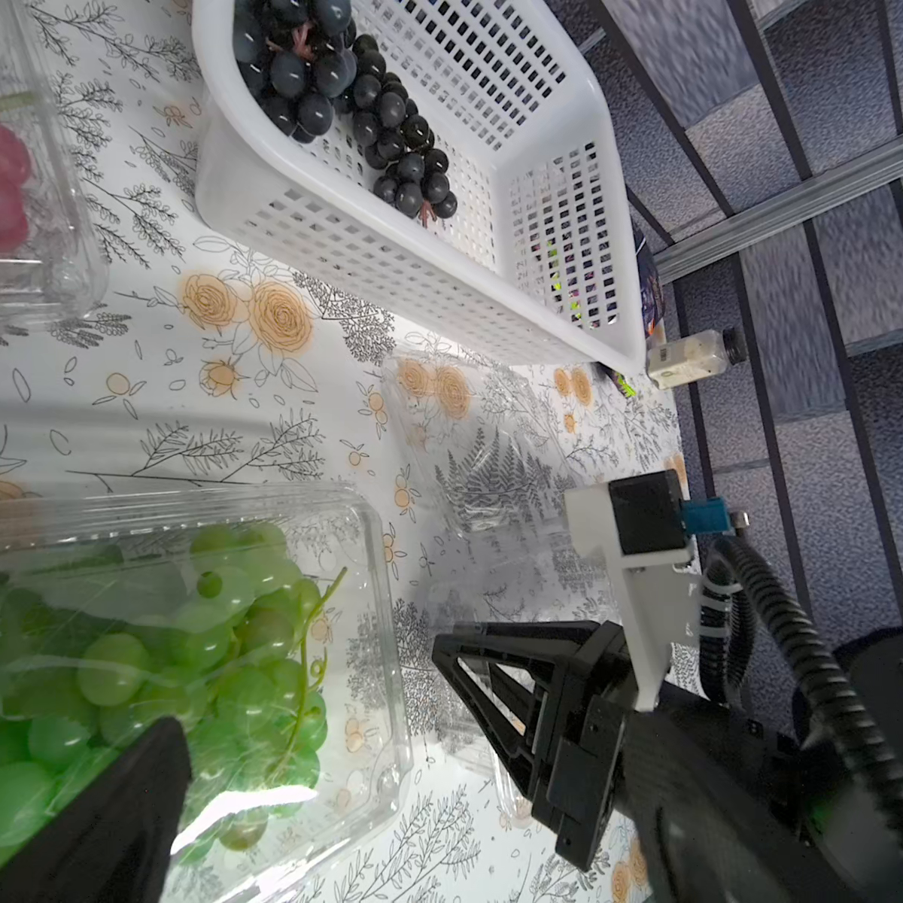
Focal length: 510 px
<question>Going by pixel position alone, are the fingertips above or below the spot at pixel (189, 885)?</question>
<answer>above</answer>
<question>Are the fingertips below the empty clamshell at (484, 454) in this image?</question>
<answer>yes</answer>
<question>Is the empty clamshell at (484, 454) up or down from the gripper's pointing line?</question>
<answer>down</answer>
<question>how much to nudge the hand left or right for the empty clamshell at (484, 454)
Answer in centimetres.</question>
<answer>right 6.6</answer>
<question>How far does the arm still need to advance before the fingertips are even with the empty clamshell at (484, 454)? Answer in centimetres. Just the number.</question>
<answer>29.1</answer>
